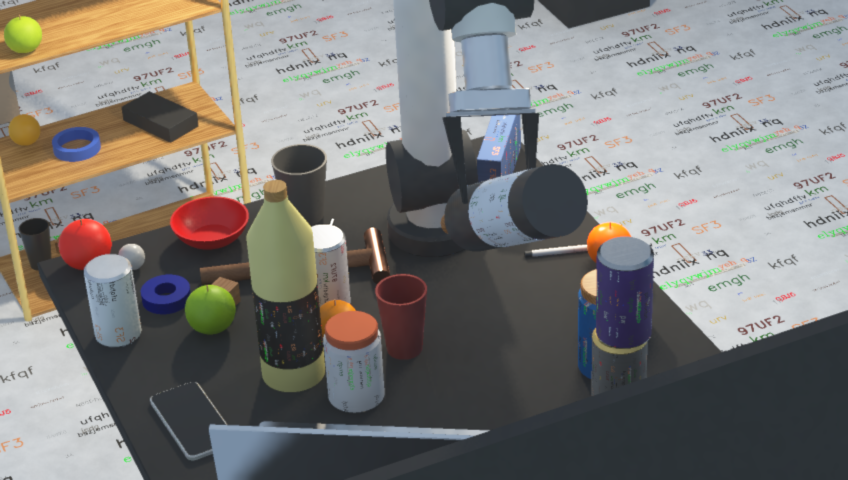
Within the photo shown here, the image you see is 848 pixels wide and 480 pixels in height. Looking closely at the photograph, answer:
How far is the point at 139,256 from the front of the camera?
2.921m

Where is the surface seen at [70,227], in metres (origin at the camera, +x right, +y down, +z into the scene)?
(-0.526, -0.019, 2.918)

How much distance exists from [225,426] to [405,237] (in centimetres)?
67.8

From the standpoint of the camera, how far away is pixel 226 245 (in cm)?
296.8

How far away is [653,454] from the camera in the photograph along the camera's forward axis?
84.37 inches

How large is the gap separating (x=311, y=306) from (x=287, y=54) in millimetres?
2486

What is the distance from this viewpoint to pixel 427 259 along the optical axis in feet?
9.624

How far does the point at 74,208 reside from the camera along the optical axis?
4.506 metres

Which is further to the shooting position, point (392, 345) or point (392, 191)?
point (392, 191)

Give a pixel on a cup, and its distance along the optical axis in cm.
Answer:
(303, 178), 295.3 cm

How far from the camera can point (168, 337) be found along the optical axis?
9.201 ft

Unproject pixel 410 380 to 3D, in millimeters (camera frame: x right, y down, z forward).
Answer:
(-19, 194, 2703)

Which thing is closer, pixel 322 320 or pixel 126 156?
pixel 322 320

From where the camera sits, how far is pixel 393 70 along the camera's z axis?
4.955 meters

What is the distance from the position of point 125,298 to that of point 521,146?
2.478 feet

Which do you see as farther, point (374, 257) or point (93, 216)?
point (93, 216)

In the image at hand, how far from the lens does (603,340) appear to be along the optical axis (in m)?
2.317

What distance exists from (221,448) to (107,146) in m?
1.909
